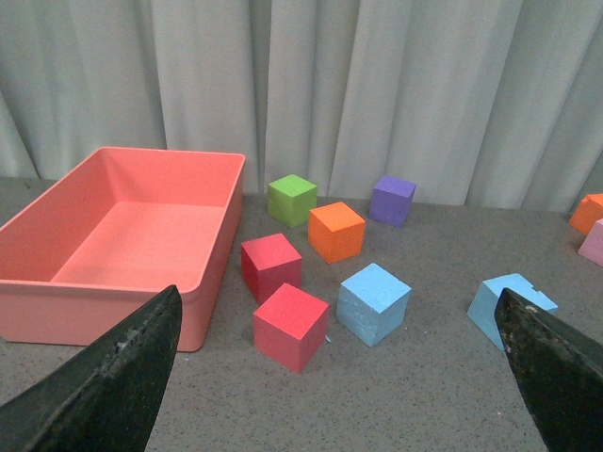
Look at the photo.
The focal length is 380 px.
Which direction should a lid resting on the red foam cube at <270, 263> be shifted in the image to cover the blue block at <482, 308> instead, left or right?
Right

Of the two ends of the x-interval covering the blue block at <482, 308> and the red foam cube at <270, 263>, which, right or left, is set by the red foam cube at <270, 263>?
Left

